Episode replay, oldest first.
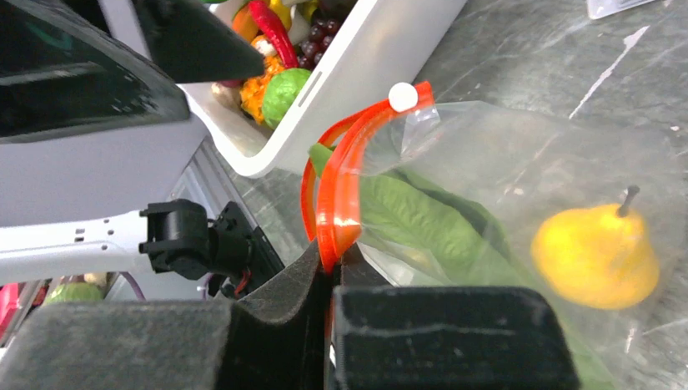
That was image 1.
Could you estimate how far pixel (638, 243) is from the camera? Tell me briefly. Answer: Somewhere near 26.1 centimeters.
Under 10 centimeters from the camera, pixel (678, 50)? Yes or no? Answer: no
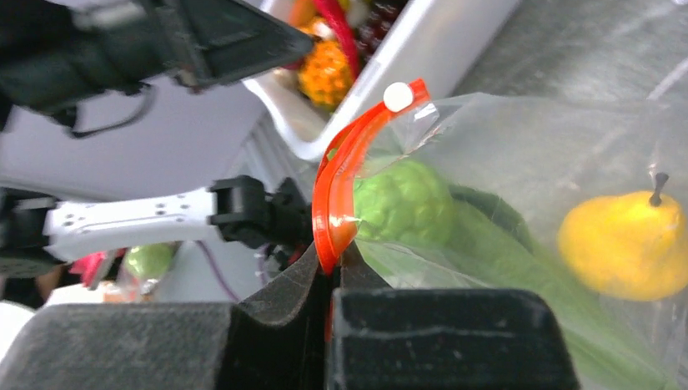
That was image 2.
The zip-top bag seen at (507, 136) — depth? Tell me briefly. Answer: Estimated at 35.8 centimeters.
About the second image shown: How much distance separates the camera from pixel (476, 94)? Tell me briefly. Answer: I'd estimate 41.0 centimeters.
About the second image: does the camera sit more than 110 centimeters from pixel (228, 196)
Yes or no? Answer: no
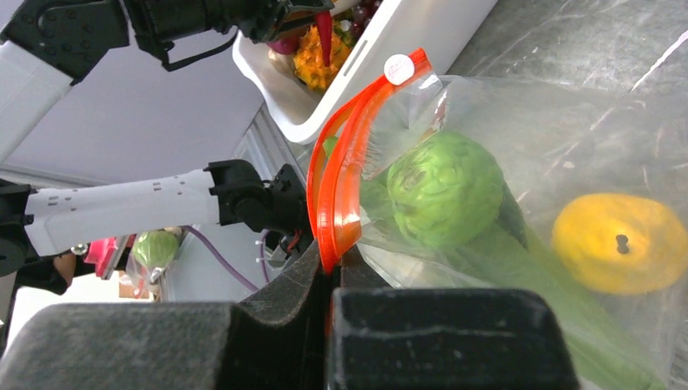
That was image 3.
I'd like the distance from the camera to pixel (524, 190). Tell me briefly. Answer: 32.6 centimeters.
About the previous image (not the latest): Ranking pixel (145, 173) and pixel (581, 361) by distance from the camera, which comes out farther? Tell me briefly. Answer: I think pixel (145, 173).
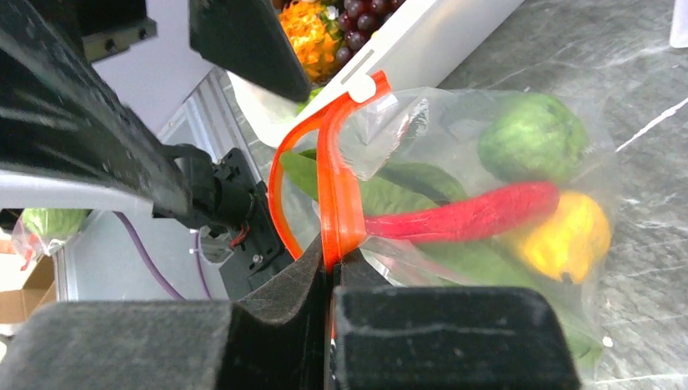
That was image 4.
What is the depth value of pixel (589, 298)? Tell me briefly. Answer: It's roughly 28.2 centimeters from the lens.
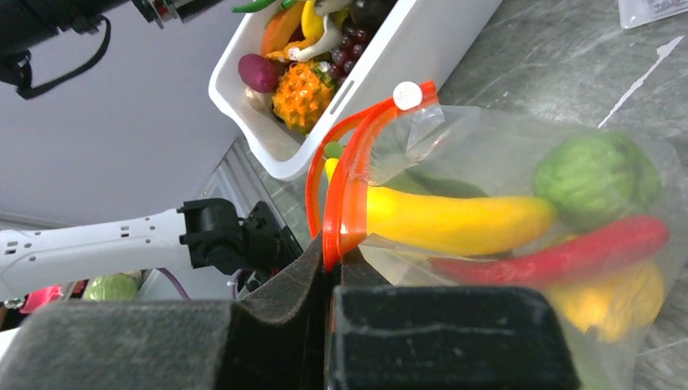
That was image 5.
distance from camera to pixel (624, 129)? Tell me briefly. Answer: Approximately 31.1 centimeters.
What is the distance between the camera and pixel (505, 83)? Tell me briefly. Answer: Pixel (505, 83) sits about 39.7 centimeters away.
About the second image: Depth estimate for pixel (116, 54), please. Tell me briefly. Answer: 25.3 centimeters from the camera.
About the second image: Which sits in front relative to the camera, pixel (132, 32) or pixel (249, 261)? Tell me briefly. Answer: Pixel (132, 32) is nearer.
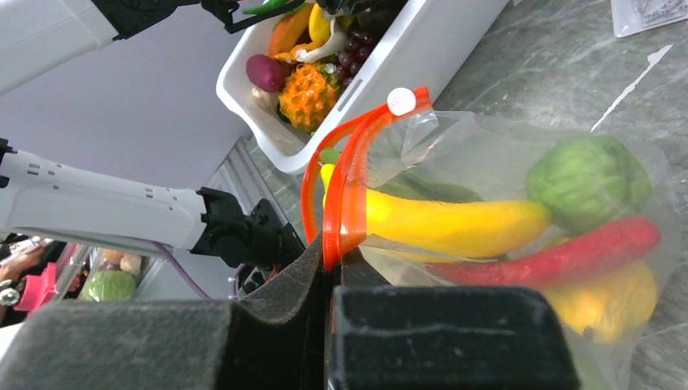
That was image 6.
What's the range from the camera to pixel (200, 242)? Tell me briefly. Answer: Depth: 45.7 centimeters.
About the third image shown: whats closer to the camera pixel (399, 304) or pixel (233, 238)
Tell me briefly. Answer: It's pixel (399, 304).
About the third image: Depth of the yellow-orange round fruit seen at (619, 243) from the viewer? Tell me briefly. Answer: 26.4 centimeters, roughly.
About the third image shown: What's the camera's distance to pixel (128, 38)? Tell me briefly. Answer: 30.9 centimeters or so.
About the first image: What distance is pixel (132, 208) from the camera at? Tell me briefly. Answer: Maybe 73.0 centimeters.
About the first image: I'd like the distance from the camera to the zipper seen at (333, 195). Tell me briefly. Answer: 10.6 centimeters or so.
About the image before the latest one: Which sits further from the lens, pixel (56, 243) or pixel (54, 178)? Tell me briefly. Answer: Pixel (54, 178) is more distant.
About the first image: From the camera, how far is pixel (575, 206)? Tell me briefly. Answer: Around 30.0 centimeters.
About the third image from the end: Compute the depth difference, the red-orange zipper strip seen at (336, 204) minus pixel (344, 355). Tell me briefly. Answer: 8.2 centimeters behind.
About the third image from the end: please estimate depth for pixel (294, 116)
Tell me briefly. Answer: 39.5 centimeters or so.
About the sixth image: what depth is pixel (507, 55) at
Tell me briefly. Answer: It's 42.6 centimeters away.
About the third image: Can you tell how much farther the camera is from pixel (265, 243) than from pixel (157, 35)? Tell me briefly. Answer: Approximately 30.5 centimeters.
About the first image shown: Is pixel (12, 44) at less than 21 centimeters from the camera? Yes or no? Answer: yes
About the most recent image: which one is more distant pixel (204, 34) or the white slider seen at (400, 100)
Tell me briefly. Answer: It would be pixel (204, 34).
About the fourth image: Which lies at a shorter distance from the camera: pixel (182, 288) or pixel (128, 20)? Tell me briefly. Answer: Pixel (128, 20) is closer.
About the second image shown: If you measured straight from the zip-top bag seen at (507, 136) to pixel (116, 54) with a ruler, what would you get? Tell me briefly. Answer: approx 34.1 centimeters
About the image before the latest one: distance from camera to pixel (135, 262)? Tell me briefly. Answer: Close to 43.5 centimeters.
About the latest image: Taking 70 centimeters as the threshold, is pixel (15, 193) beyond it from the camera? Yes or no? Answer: no
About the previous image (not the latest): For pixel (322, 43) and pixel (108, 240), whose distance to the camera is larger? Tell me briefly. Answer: pixel (322, 43)
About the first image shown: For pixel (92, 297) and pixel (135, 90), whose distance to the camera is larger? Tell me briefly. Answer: The farther one is pixel (92, 297).
